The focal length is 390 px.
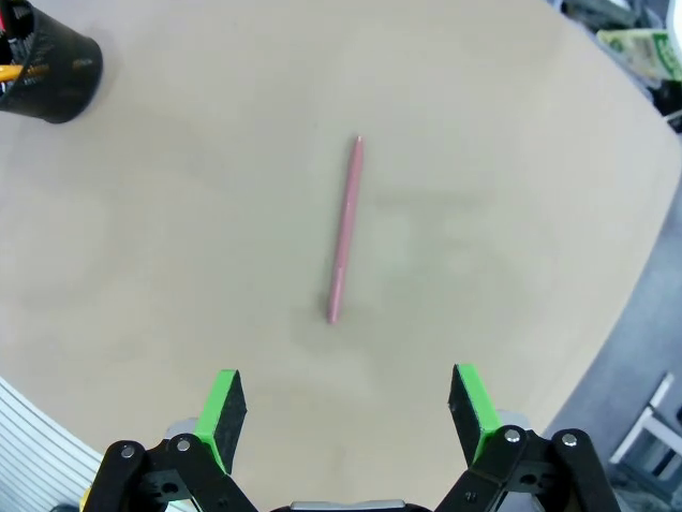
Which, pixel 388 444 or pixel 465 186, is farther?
pixel 388 444

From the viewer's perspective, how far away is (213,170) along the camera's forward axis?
27.7 cm

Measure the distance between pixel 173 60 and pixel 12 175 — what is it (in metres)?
0.191

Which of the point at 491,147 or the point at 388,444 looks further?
the point at 388,444

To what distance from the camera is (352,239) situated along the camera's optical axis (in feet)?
0.947

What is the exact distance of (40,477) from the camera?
45.9 cm

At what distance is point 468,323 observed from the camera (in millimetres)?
303

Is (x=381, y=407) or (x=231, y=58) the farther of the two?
(x=381, y=407)

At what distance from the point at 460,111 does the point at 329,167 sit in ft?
0.366

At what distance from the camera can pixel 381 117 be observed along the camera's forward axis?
0.277m

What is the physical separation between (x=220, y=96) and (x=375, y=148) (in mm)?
125

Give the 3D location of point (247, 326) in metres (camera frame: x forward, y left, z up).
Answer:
(0.296, 0.074, -0.055)

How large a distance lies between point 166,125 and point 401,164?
0.183 meters

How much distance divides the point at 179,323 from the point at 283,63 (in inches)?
8.61

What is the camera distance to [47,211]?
10.73 inches

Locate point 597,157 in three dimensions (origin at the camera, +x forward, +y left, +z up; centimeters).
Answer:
(28.8, -22.9, 9.0)

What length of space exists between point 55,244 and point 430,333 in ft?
1.090

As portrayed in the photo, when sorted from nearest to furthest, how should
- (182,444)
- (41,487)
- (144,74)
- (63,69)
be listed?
1. (182,444)
2. (63,69)
3. (144,74)
4. (41,487)

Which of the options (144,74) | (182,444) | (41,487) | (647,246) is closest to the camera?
(182,444)

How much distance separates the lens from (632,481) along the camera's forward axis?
4.122 ft

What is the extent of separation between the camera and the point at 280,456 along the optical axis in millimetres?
315

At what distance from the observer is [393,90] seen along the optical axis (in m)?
0.274

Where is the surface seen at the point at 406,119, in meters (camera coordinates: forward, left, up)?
(0.278, -0.049, 0.102)
